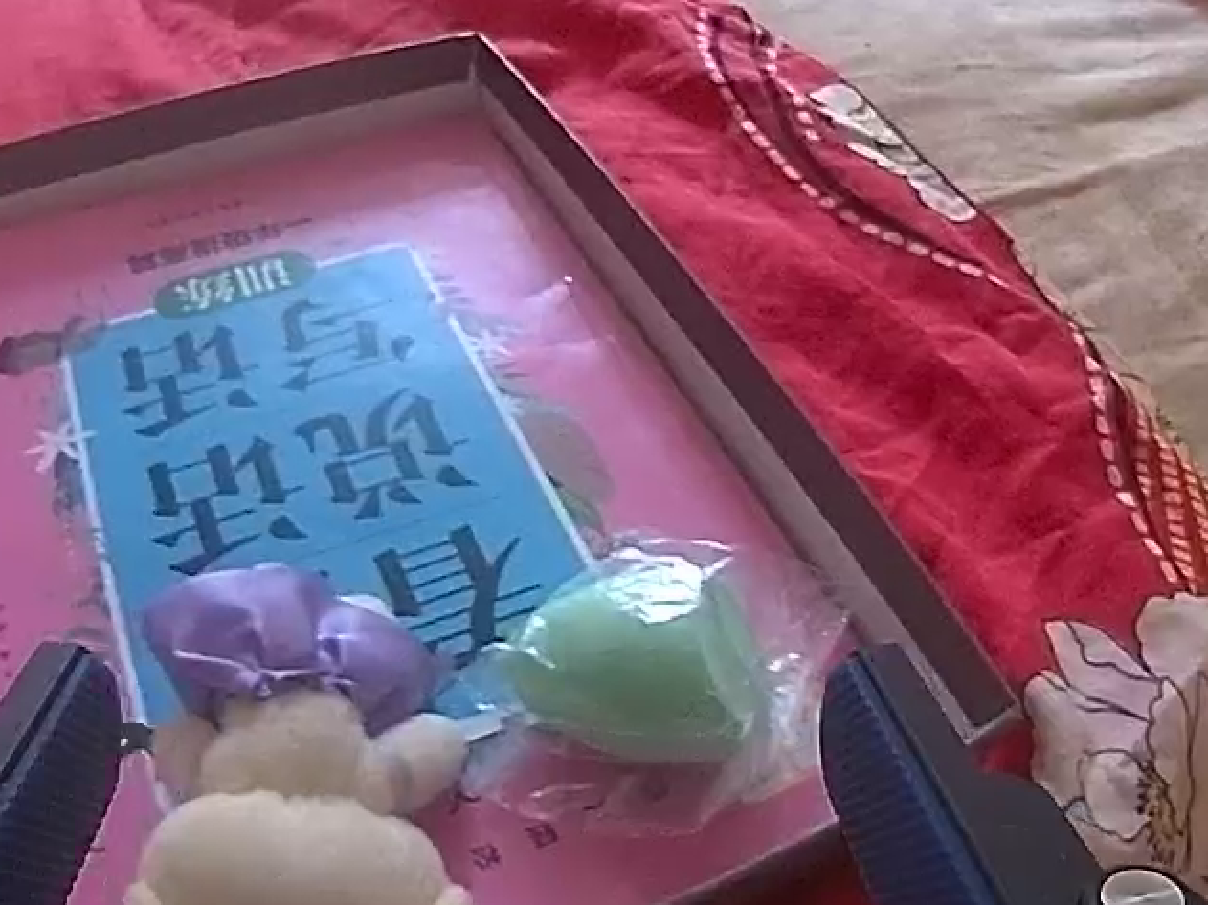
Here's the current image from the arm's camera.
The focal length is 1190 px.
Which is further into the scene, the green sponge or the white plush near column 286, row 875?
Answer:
The green sponge
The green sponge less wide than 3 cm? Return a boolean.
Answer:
False
